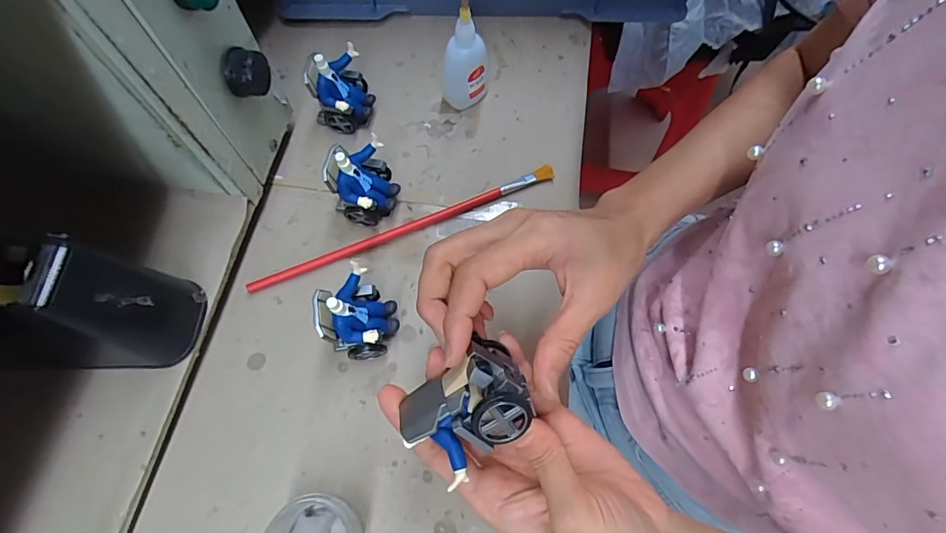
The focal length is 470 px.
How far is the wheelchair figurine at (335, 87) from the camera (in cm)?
39.2
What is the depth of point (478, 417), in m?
0.202
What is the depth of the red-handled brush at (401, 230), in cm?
37.8
